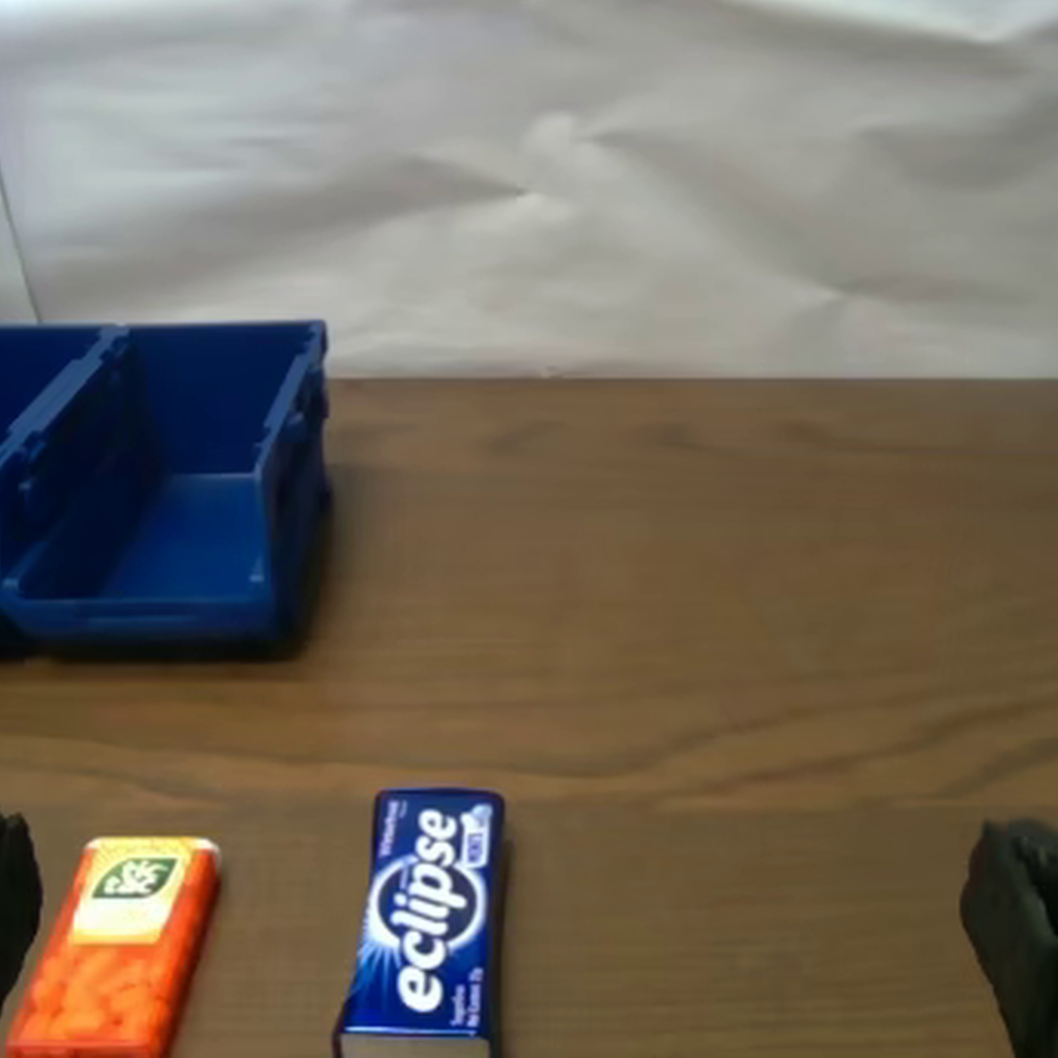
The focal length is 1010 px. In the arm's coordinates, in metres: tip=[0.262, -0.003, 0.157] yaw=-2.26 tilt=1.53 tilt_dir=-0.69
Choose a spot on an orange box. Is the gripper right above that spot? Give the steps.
Orange box: at (109, 979)
Spot straight below the gripper: below the image
Error right in the image ~ -0.105 m
Error up in the image ~ 0.085 m
Image right, in the arm's axes = (cos(yaw), sin(yaw)) = (cos(-2.26), sin(-2.26)) = (-0.636, -0.772)
Image up, in the arm's axes = (-sin(yaw), cos(yaw)) = (0.772, -0.636)
Move = error right * image right + error up * image up = -0.105 * (-0.636, -0.772) + 0.085 * (0.772, -0.636) = (0.132, 0.027) m
Target = tip + move = (0.262, -0.003) + (0.132, 0.027) = (0.394, 0.024) m
Distance to move = sqrt(0.132**2 + 0.027**2) = 0.135 m
Lined up (within 0.02 m)? 0.135 >= 0.02, so no
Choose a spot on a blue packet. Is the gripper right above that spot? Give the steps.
Blue packet: at (432, 918)
Spot straight below the gripper: below the image
Error right in the image ~ -0.024 m
Error up in the image ~ 0.100 m
Image right, in the arm's axes = (cos(yaw), sin(yaw)) = (cos(-2.26), sin(-2.26)) = (-0.636, -0.772)
Image up, in the arm's axes = (-sin(yaw), cos(yaw)) = (0.772, -0.636)
Move = error right * image right + error up * image up = -0.024 * (-0.636, -0.772) + 0.100 * (0.772, -0.636) = (0.092, -0.045) m
Target = tip + move = (0.262, -0.003) + (0.092, -0.045) = (0.354, -0.048) m
Distance to move = sqrt(0.092**2 + (-0.045)**2) = 0.102 m
Lined up (within 0.02 m)? 0.102 >= 0.02, so no
